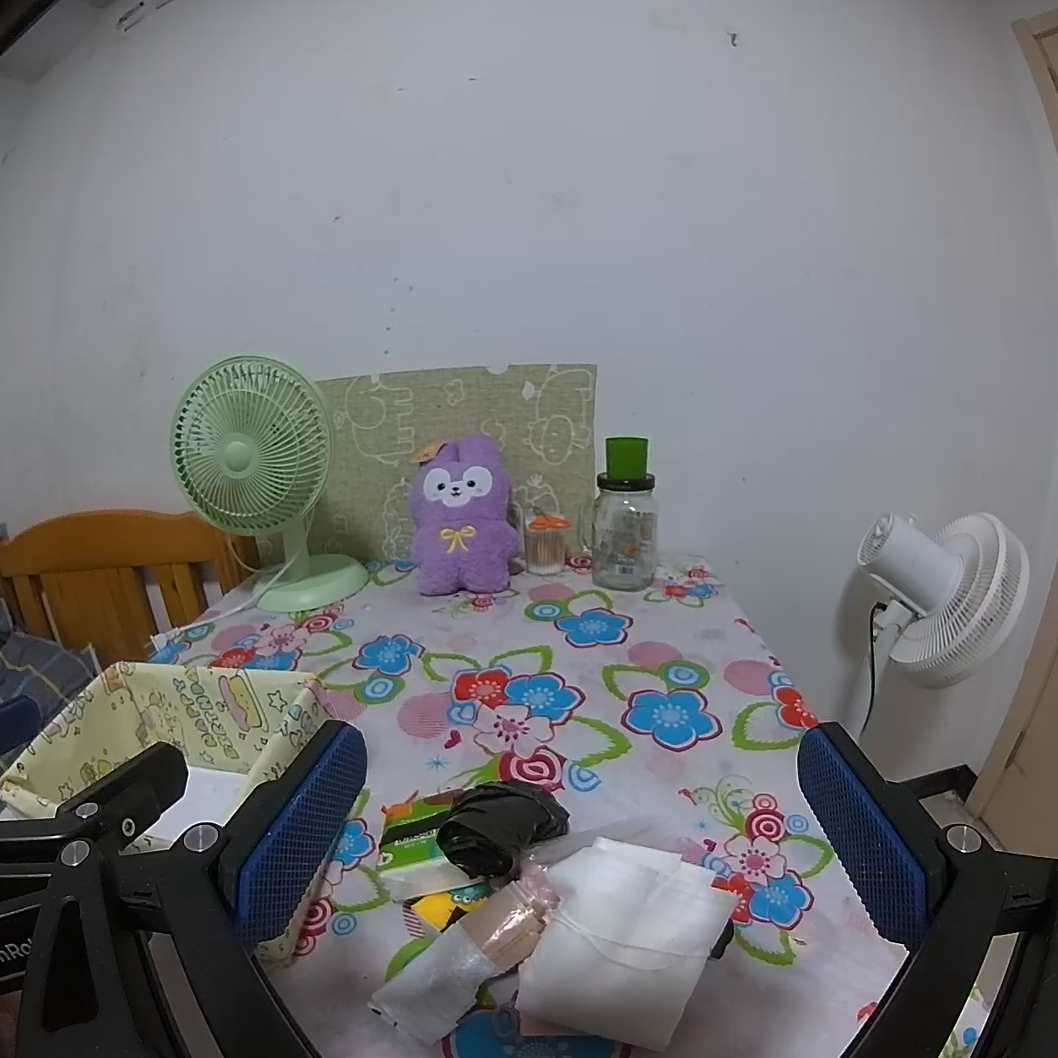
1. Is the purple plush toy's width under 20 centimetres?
yes
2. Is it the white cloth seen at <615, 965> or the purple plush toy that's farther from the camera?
The purple plush toy is more distant.
